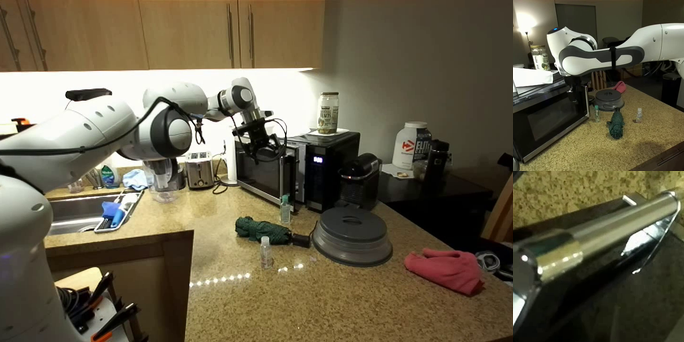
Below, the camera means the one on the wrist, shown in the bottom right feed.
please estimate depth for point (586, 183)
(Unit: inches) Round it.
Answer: 16in.
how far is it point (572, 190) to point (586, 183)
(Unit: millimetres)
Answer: 18mm.
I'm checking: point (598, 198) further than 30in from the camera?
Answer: No.
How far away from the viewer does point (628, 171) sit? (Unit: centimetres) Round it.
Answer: 39cm.
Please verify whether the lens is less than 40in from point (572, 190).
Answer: Yes.
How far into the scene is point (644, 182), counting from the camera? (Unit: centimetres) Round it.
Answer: 39cm.
